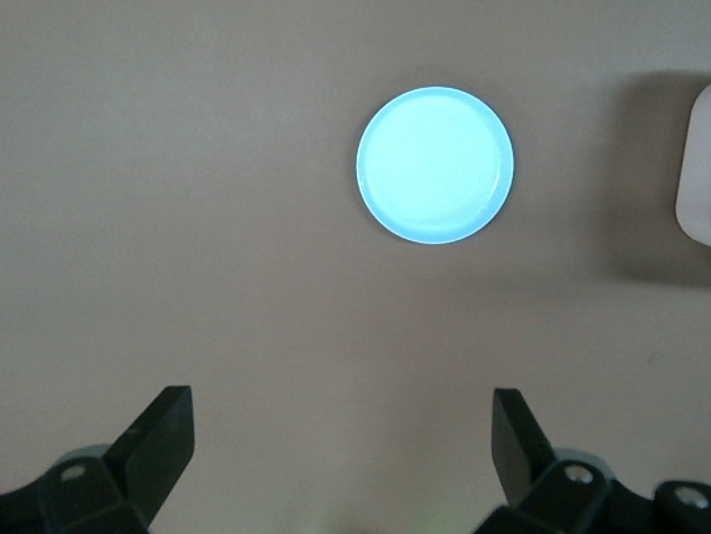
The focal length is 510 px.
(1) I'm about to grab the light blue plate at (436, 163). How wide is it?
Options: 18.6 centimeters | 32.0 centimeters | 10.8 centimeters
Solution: 18.6 centimeters
